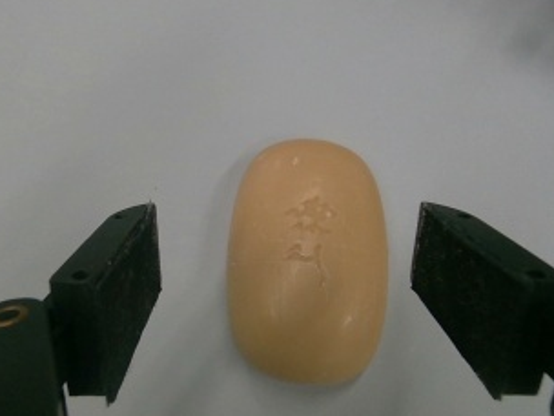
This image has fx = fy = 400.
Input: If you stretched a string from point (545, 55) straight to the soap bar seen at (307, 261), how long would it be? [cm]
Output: 17.3 centimetres
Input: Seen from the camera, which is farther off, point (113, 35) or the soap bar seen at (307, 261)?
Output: point (113, 35)
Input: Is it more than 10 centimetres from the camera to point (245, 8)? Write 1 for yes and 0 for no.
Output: 1
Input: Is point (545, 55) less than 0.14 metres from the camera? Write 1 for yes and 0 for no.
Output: 0
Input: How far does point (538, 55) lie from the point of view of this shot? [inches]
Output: 8.2 inches
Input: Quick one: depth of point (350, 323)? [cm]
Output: 13.1 centimetres
